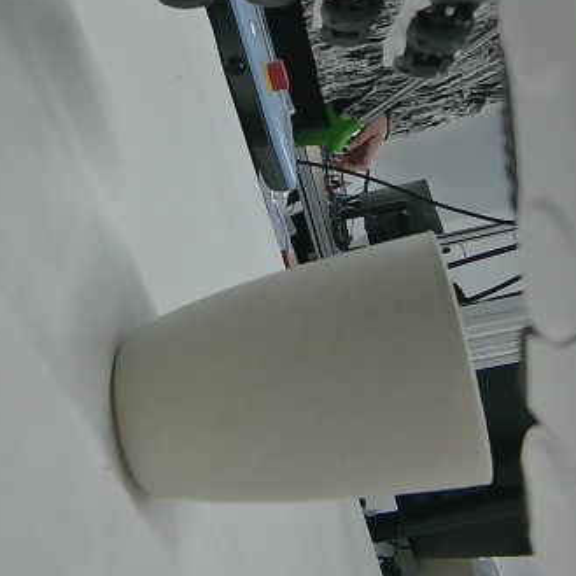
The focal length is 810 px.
100 millimetres wide hole, the cup pass or not Answer: Yes
i need the depth for the cup
I need it in mm. Answer: 220
